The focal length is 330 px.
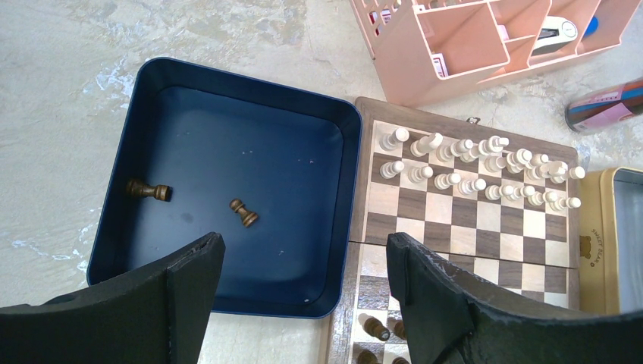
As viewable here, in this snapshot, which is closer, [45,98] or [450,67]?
[45,98]

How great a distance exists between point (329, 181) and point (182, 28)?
20.5cm

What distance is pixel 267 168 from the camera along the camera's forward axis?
1.023ft

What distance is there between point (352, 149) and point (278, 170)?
2.90 inches

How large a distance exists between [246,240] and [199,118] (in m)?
0.121

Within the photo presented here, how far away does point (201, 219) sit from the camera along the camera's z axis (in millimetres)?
291

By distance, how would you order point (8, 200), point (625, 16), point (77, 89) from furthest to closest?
1. point (625, 16)
2. point (77, 89)
3. point (8, 200)

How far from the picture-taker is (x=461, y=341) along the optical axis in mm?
76

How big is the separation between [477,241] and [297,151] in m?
0.206

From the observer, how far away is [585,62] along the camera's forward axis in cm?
45.1

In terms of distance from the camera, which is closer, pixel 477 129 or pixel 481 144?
pixel 481 144

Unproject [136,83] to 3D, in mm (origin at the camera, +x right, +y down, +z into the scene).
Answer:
(-139, -74, 236)

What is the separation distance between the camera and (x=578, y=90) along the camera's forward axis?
0.440 metres

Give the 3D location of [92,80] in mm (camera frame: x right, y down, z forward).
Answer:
(-206, -92, 284)

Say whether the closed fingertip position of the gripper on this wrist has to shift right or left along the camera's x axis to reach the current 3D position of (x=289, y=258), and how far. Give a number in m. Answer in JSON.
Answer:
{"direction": "left", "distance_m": 0.027}

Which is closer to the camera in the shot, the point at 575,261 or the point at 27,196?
the point at 27,196

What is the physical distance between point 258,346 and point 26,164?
24.6 centimetres

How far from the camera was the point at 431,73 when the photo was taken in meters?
0.279

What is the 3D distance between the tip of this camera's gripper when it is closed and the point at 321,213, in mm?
171

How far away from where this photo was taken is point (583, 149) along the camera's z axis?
428 mm

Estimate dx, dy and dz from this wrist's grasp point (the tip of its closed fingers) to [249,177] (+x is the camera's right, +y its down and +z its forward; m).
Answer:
(-0.065, -0.032, 0.158)

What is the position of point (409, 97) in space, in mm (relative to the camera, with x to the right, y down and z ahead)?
(82, -86, 320)

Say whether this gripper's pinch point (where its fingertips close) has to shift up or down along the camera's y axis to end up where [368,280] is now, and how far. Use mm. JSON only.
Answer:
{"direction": "down", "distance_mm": 62}

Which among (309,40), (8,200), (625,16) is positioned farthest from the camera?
(625,16)

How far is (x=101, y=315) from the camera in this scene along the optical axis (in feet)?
0.217

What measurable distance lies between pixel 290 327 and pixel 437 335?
9.32 inches

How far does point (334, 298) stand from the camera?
0.264 m
